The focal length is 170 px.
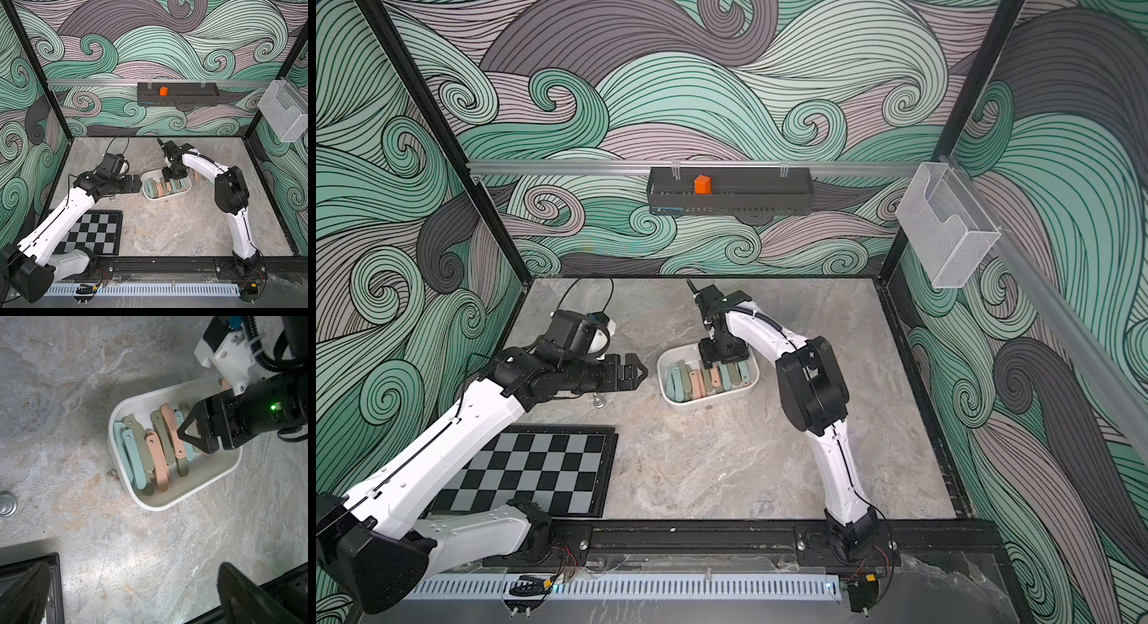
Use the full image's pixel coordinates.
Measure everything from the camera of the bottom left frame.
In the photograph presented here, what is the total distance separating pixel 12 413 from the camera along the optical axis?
0.228 m

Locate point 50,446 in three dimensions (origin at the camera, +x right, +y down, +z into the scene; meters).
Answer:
(-0.161, -0.033, 0.249)

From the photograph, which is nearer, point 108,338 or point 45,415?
point 45,415

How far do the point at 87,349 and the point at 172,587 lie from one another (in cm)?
43.1

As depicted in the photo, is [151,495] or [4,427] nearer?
[4,427]

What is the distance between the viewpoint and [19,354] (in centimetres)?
23.8

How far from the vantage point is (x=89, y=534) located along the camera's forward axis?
0.266 metres

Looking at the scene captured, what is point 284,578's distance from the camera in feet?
1.575

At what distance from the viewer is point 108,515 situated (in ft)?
0.930

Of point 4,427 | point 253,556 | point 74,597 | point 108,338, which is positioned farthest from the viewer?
point 253,556

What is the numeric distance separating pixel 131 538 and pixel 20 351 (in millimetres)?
332

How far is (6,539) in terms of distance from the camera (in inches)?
8.37

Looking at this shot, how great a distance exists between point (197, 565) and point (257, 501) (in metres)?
0.222

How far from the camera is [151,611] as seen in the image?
0.305 m

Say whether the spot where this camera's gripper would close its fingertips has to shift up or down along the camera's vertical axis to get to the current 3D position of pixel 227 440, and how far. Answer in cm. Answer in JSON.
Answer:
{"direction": "up", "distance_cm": 8.8}

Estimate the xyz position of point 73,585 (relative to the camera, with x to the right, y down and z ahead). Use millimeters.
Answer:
(-125, 166, 249)

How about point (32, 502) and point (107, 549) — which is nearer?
point (32, 502)

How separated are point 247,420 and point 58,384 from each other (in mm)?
281

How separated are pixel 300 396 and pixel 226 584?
7.50 inches

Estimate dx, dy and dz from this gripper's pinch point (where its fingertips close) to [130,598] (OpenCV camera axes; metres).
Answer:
(-0.029, 0.155, 0.196)

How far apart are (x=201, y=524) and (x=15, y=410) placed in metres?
0.382

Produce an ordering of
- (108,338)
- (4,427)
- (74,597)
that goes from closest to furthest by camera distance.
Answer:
(4,427) < (74,597) < (108,338)

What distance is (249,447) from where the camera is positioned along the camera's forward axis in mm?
465

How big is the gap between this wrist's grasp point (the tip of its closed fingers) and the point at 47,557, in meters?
0.204

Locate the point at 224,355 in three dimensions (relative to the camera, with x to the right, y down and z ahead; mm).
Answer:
(89, -139, 241)

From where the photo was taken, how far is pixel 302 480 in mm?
559

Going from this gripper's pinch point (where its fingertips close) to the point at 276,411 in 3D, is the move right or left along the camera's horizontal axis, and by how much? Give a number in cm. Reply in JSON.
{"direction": "right", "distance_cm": 14.5}
